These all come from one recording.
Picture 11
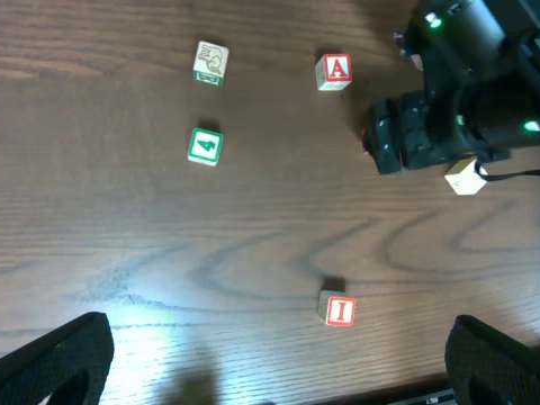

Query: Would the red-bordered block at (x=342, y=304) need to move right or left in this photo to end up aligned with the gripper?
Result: left
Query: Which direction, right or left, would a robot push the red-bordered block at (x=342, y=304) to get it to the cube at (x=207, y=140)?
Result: left
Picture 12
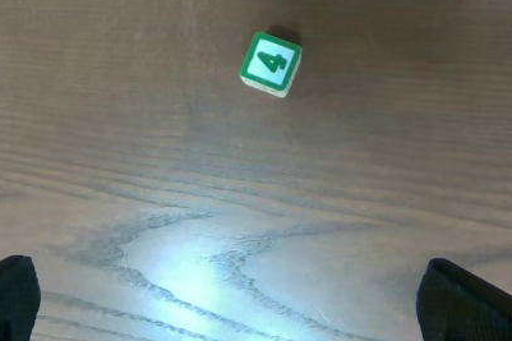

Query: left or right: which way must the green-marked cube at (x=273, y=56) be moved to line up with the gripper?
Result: left
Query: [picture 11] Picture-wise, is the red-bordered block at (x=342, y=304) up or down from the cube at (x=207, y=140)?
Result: down
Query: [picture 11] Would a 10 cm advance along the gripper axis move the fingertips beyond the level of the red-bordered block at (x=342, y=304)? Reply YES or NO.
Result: NO.
